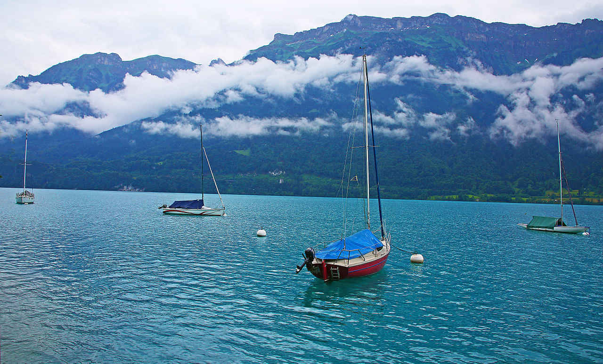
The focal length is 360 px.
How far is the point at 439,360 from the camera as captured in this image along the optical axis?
63.9 ft

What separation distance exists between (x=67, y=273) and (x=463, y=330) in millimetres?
35393

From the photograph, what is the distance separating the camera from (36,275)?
110 feet

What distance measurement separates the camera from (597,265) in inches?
1908

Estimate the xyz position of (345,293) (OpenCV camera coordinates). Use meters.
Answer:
(3.88, 9.86, 31.92)

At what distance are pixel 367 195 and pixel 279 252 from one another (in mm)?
17775

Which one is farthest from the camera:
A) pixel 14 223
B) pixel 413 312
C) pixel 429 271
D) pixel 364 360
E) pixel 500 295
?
pixel 14 223

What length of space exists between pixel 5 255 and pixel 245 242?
3127 centimetres

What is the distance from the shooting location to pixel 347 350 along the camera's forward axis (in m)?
20.3

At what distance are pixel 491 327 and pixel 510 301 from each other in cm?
787

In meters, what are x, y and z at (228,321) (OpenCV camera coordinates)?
(-4.86, 9.30, 24.03)

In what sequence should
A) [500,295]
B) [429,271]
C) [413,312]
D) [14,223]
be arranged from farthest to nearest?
1. [14,223]
2. [429,271]
3. [500,295]
4. [413,312]

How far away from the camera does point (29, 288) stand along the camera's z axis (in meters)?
29.7

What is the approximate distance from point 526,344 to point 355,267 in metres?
15.2

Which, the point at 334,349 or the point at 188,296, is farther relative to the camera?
the point at 188,296

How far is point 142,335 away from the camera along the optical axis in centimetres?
2145

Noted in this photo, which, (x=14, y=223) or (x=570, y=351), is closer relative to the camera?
(x=570, y=351)

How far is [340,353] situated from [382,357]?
230 cm

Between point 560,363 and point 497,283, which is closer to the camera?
point 560,363

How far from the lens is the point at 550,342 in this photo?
22.3 meters

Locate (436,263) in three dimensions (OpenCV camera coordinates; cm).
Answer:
(1768, 1064, 4744)

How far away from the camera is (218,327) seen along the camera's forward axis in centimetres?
2303

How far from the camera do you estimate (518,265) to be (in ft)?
155
